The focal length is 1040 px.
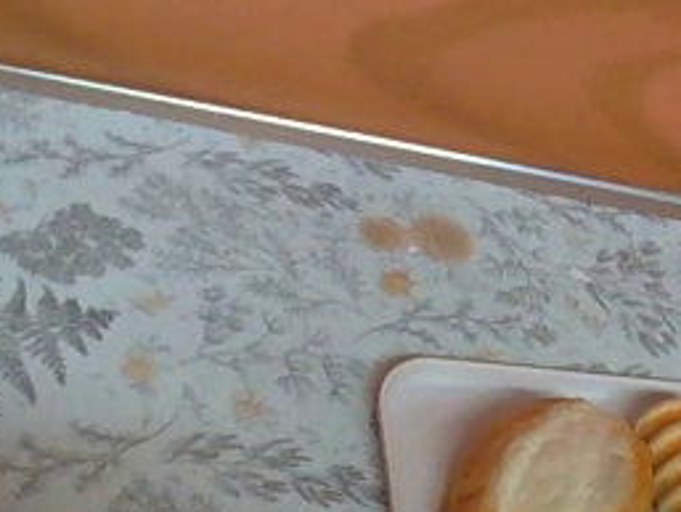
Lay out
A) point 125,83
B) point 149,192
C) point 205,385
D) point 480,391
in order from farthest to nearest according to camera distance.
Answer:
point 125,83 → point 149,192 → point 480,391 → point 205,385

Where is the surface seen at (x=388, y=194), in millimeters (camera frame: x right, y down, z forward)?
(30, -37, 660)

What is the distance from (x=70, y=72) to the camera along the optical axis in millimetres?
672

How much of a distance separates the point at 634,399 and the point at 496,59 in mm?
241

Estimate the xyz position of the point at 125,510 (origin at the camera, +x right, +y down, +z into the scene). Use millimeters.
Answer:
(-97, 115, 464)

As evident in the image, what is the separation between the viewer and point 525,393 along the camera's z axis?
57.4 centimetres

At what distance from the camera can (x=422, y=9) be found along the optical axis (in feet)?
2.169

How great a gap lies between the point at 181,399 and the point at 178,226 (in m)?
0.117

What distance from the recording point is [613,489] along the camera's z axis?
46.5cm

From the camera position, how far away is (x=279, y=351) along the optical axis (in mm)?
551

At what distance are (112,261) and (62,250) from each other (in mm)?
26

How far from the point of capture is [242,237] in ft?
1.969

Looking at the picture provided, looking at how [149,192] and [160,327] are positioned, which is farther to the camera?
[149,192]

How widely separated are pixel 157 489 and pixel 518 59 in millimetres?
375

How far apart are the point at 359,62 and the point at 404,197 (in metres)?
0.093

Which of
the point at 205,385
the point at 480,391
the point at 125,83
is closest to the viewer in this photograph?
the point at 205,385

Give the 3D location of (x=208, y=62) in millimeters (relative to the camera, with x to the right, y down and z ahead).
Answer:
(-82, -119, 676)

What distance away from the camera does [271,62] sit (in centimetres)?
67.9

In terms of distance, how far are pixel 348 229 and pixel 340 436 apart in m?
0.149

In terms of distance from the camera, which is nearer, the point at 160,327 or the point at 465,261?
the point at 160,327

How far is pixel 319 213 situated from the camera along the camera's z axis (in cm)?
63.2

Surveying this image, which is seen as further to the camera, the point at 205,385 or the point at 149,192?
the point at 149,192

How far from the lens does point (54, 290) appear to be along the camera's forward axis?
53.8 cm
